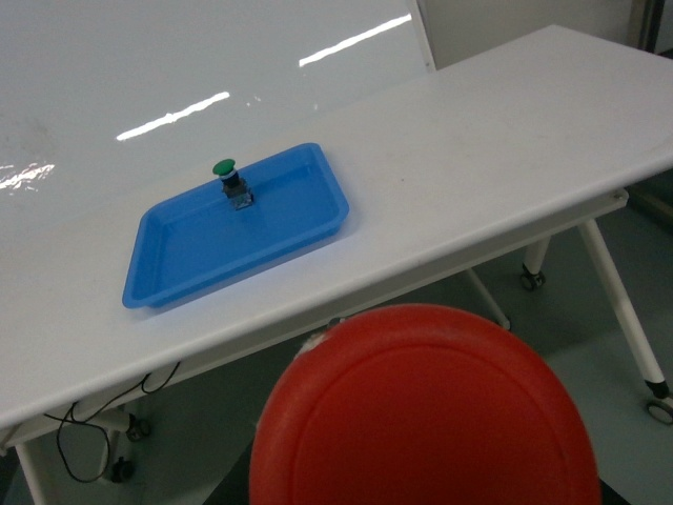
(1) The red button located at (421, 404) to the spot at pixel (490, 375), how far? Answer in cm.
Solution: 1.3 centimeters
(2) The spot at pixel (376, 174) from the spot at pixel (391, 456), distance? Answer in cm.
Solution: 60.1 centimeters
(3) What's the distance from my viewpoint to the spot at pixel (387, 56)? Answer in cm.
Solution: 84.9 centimeters
